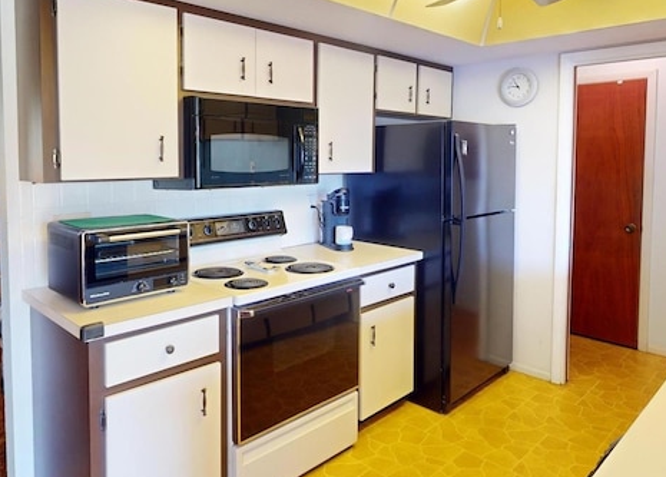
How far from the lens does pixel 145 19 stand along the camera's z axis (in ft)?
7.13

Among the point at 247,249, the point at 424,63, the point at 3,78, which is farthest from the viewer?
the point at 424,63

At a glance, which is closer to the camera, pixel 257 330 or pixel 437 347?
pixel 257 330

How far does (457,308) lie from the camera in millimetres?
3269

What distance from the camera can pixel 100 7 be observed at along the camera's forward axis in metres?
2.03

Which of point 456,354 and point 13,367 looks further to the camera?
point 456,354

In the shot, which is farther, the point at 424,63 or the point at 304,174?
the point at 424,63

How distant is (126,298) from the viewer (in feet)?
6.76

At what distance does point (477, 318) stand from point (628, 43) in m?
1.82

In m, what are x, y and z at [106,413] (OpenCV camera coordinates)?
(-0.76, 0.59, 1.84)

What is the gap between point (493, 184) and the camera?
3.49m

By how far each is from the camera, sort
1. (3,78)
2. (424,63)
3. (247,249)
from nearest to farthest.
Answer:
1. (3,78)
2. (247,249)
3. (424,63)

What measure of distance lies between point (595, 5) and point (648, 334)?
8.48 feet

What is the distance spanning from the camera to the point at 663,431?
1.24 metres

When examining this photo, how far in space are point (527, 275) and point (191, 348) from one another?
99.4 inches

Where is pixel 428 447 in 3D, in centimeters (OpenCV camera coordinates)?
(48, 105, 288)

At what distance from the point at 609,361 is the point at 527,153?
5.40 ft

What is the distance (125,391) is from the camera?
1888 millimetres

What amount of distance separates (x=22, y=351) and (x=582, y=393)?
317 centimetres

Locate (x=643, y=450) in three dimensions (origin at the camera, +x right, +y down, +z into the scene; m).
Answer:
(0.61, 0.42, 1.16)

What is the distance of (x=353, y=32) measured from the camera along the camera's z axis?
2901 mm

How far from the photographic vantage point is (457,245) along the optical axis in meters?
3.21

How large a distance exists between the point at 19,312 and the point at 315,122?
1.63 m
